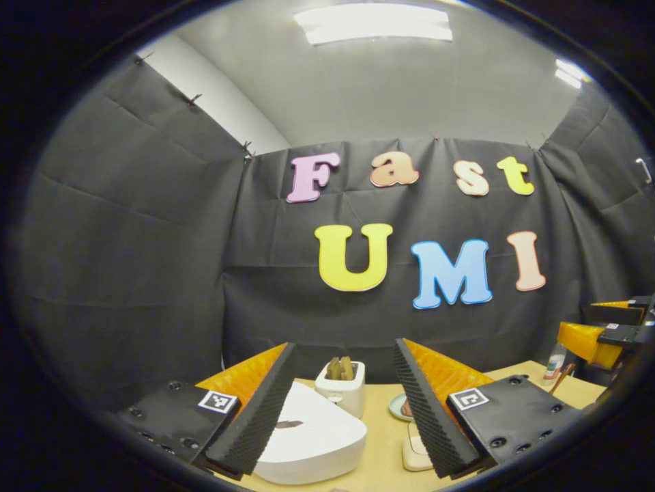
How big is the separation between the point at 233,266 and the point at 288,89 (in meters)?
2.328

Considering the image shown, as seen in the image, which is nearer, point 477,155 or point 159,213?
point 159,213

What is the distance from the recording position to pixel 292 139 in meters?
2.945

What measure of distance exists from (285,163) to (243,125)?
138.5cm

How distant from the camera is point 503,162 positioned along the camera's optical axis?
2.578 ft

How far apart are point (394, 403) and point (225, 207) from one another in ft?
4.534

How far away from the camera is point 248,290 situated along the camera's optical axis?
3.471ft

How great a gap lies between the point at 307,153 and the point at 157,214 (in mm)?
968

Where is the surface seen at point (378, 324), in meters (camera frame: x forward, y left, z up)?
(0.843, -0.210, -0.373)

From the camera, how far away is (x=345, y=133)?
2648 mm

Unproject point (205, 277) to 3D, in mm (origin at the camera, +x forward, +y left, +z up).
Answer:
(1004, 644, -180)

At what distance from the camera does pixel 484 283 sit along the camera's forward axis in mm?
694

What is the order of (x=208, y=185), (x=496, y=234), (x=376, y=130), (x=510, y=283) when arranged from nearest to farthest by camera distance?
(x=510, y=283)
(x=496, y=234)
(x=208, y=185)
(x=376, y=130)

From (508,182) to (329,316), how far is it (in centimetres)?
113.6

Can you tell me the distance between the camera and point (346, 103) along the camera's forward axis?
207.7cm

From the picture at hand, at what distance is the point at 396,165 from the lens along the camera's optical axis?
1.032 m

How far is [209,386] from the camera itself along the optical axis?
7.6 cm

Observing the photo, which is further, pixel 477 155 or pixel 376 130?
pixel 376 130

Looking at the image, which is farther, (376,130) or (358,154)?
(376,130)

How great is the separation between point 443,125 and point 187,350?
3275 millimetres

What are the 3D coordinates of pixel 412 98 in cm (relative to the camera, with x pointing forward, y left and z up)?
(175.3, -90.0, 186.7)

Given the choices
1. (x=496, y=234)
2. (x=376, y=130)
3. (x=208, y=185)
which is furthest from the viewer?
(x=376, y=130)

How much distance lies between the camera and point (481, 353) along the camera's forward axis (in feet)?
1.972
